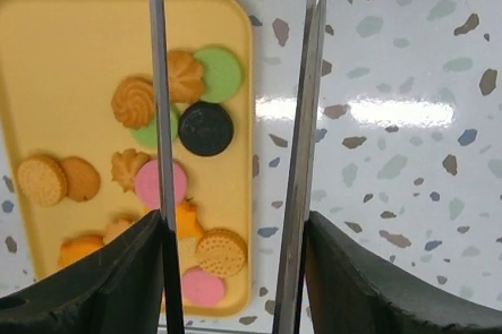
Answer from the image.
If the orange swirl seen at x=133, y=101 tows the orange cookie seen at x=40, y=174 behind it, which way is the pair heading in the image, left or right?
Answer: Right.
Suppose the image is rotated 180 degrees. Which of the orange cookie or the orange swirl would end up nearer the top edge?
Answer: The orange cookie.
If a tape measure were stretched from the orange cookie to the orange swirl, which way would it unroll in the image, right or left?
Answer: Right.
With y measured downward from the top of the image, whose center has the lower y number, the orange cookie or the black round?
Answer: The black round.
